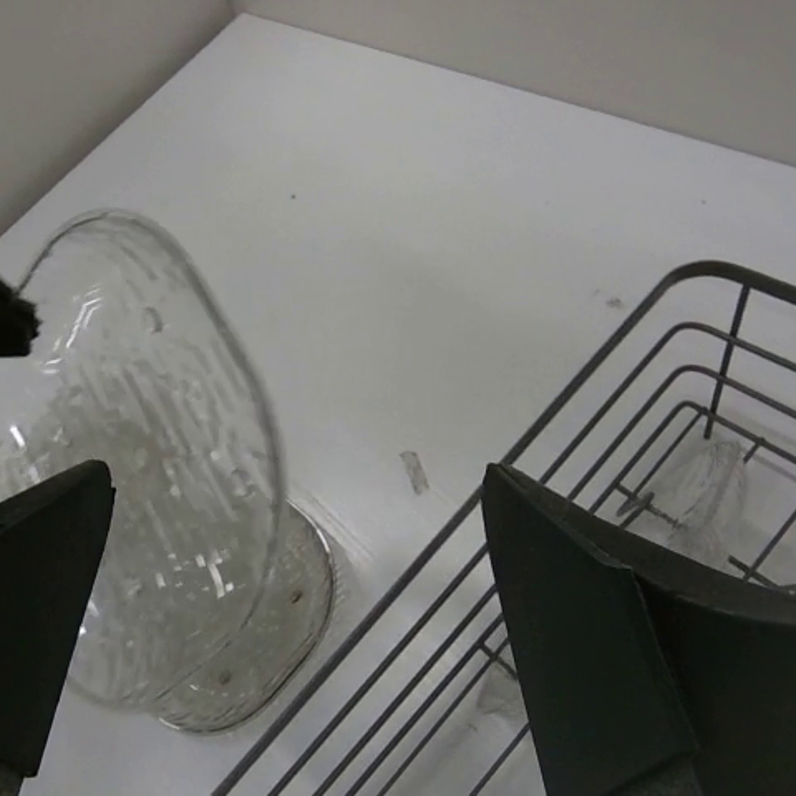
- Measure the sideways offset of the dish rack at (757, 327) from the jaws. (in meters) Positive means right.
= +0.257
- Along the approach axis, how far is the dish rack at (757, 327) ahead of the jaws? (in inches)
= 7.5
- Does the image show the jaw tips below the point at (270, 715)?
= no
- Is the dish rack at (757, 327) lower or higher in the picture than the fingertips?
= higher
